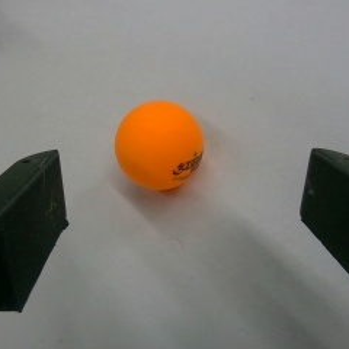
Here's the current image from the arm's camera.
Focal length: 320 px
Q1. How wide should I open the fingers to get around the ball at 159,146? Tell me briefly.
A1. Around 3.8 cm, I'd say.

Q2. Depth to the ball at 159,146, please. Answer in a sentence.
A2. I'd estimate 12.5 cm.

